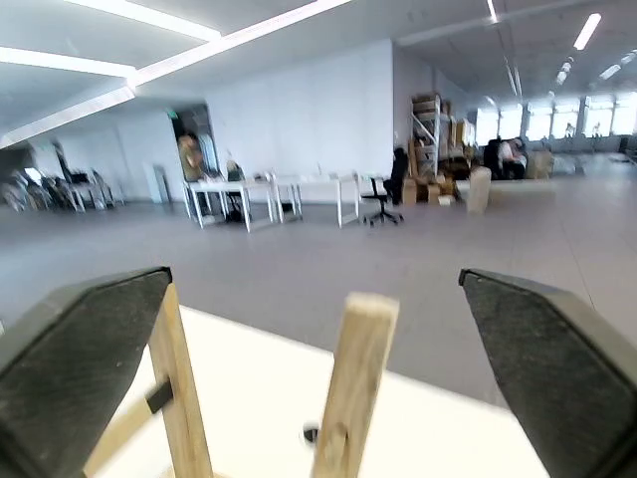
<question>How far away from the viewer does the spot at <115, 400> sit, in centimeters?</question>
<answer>7.3</answer>
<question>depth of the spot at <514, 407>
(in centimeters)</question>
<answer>7.5</answer>
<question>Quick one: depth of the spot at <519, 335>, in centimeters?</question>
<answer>7.3</answer>
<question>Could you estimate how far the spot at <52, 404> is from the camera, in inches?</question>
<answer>2.1</answer>
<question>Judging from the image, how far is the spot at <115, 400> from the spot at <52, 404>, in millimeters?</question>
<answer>21</answer>
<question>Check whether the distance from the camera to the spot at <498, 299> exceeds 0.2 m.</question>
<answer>No</answer>
